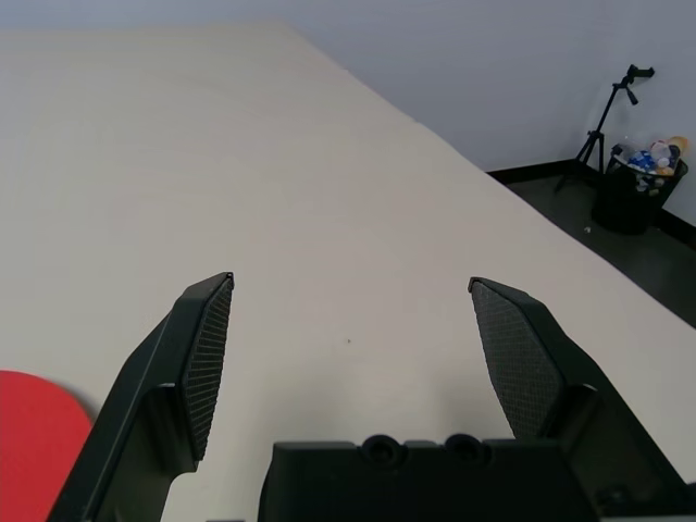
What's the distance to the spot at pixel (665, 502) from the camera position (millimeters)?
Approximately 66 millimeters
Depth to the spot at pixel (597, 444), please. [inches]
Approximately 3.2 inches
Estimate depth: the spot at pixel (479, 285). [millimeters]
Approximately 131 millimeters
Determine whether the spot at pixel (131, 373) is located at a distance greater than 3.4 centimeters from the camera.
Yep
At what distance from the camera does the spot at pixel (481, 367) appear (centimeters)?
Approximately 23.2 centimeters
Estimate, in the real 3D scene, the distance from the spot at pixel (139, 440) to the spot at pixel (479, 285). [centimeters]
Approximately 9.9 centimeters
